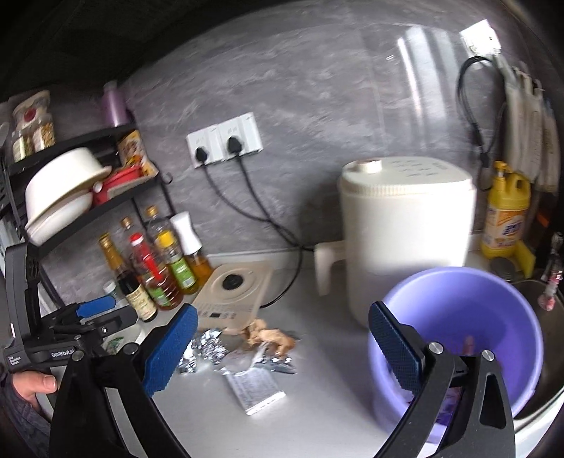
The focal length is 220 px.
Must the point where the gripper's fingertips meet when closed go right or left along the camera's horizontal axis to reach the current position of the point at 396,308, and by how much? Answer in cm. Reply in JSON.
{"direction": "right", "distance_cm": 11.5}

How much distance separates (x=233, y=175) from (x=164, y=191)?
20.8cm

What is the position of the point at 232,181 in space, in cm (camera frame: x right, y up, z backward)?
(-11.8, 14.1, -48.9)

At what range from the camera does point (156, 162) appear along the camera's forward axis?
0.496 metres

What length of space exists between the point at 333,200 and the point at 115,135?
571 millimetres

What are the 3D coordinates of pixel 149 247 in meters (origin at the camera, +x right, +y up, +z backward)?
(-0.329, -0.014, -0.466)

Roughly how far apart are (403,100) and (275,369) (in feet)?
1.778

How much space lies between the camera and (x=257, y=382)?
0.913 feet

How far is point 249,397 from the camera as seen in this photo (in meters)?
0.257

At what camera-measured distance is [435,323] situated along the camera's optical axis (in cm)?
22.3

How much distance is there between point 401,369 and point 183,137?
571 mm

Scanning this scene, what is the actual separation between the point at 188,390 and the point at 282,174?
47.5cm

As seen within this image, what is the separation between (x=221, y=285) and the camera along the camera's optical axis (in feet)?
1.686

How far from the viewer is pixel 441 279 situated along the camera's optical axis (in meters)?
0.199

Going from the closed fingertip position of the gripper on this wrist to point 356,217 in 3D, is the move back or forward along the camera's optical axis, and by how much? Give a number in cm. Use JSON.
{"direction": "forward", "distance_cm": 13.2}

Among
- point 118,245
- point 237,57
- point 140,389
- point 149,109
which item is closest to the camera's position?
point 140,389

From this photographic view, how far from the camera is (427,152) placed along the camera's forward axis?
1.171 feet

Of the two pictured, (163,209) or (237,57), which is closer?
(237,57)

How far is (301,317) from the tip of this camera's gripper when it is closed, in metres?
0.303

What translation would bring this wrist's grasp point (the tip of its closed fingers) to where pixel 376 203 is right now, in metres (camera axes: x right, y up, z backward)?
(0.106, 0.079, -0.097)

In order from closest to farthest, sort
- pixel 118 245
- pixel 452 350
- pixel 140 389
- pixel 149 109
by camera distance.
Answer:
pixel 140 389 → pixel 452 350 → pixel 149 109 → pixel 118 245

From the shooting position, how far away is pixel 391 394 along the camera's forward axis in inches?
4.36

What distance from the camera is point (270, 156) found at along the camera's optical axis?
1.452 feet

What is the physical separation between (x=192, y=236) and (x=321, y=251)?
0.336 meters

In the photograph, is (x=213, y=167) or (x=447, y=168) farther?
(x=213, y=167)

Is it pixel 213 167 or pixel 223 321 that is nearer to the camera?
pixel 223 321

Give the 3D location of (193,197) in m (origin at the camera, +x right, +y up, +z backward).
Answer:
(-0.235, 0.115, -0.532)
